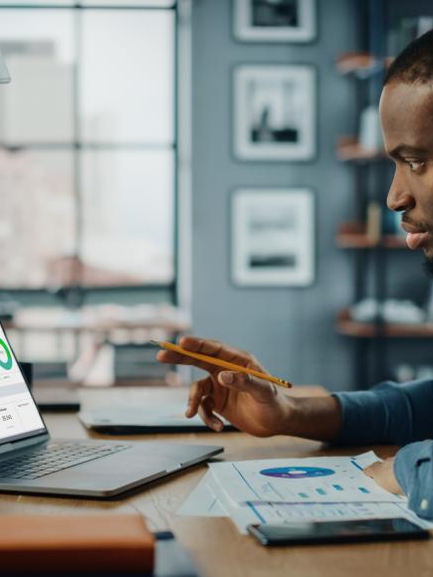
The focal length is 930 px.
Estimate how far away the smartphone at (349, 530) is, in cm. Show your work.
Edge pixels: (251, 535), (422, 527)
Real size across the view ≈ 17.4 cm
Size in the image = √((422 - 251)² + (535 - 527)²) = 171 px
Distance = focal length × real size / size in the image = 930 × 17.4 / 171 = 94.6 cm
